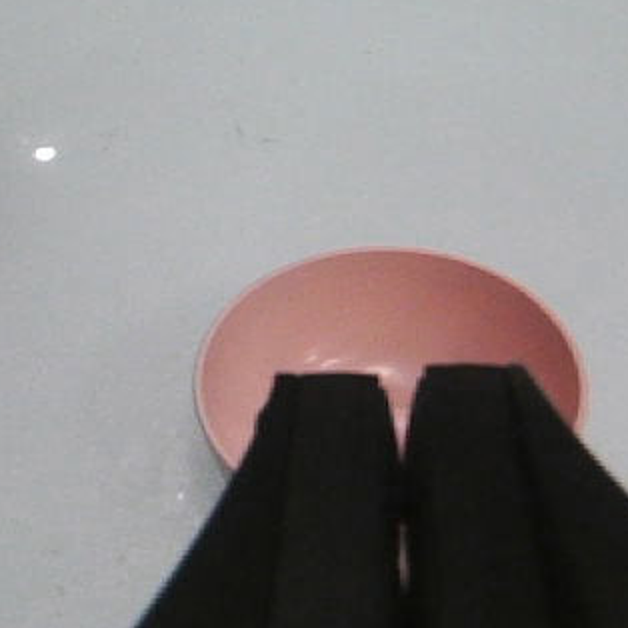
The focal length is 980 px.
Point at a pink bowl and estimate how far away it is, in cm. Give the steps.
Pixel: (387, 313)
Edges: (199, 369), (561, 326)
Span in the image = sqrt((561 - 199)^2 + (369 - 326)^2) = 365 px
True span ≈ 13.6 cm
Distance from the camera = focal length * true span / span in the image = 980 * 13.6 / 365 = 36.5 cm
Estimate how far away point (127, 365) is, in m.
0.421
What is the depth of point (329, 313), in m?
0.401
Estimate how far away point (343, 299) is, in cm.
40.1
